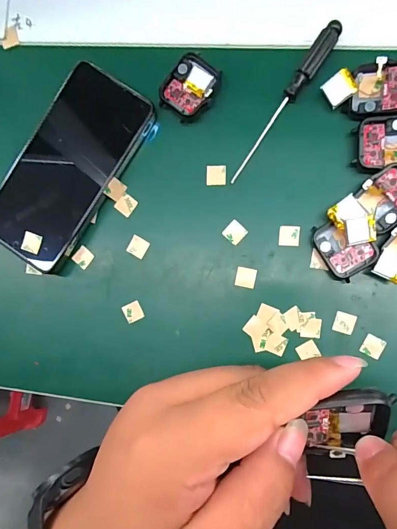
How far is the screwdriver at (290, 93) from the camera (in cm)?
27.0
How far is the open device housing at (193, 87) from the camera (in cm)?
27.9
